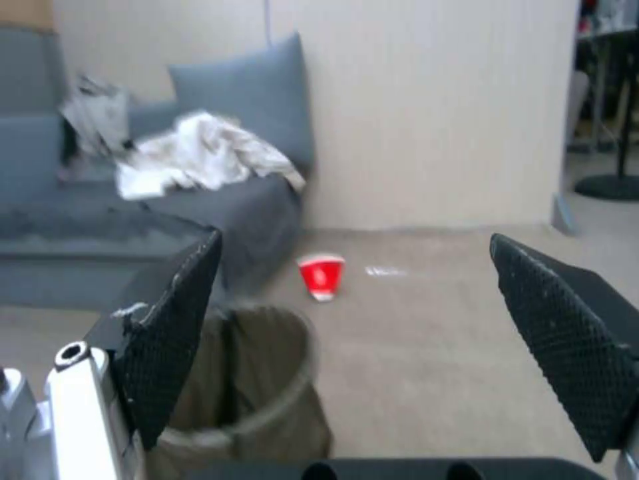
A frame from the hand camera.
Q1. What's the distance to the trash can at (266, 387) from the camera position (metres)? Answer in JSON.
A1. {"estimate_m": 0.56}

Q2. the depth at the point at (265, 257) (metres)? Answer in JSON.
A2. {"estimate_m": 1.20}

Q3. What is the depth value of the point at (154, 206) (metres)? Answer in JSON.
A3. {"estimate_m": 1.04}

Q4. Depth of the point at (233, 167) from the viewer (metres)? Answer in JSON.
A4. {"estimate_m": 1.33}

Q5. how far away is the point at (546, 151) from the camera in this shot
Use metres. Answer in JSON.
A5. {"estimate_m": 1.40}

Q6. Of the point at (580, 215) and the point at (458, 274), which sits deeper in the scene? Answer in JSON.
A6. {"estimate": "point at (580, 215)"}

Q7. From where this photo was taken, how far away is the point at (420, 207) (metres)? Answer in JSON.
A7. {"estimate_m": 1.57}

